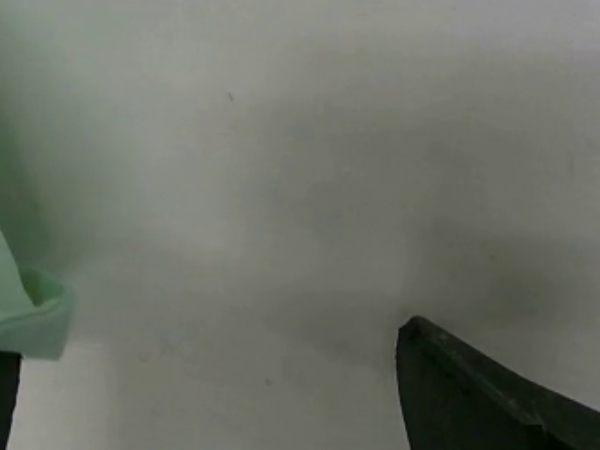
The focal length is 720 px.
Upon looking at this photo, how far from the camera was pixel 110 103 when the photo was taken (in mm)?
166

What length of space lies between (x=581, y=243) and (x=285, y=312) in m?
0.063

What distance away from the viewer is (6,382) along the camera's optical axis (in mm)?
136

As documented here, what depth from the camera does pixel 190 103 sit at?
158 millimetres

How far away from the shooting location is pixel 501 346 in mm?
145

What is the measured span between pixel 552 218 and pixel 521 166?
0.037ft

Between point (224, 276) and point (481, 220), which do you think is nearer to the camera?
point (481, 220)

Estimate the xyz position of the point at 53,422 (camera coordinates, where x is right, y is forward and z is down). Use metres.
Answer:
(-0.072, 0.201, 0.058)

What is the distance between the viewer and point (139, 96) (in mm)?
162

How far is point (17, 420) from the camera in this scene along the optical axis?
0.207 meters

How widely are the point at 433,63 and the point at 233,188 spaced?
0.051 m

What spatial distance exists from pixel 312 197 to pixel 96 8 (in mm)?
66

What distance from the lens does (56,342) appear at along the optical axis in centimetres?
18.6

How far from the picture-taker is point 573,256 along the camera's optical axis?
136mm

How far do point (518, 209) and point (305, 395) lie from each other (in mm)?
64

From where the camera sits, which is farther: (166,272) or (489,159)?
(166,272)

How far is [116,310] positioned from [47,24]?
0.073 m

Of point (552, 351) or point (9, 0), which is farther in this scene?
point (9, 0)

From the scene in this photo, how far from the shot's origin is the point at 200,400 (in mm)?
178

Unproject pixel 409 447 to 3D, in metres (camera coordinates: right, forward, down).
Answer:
(0.024, 0.158, 0.049)

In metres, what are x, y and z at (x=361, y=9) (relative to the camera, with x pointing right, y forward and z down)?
(0.011, 0.139, -0.041)
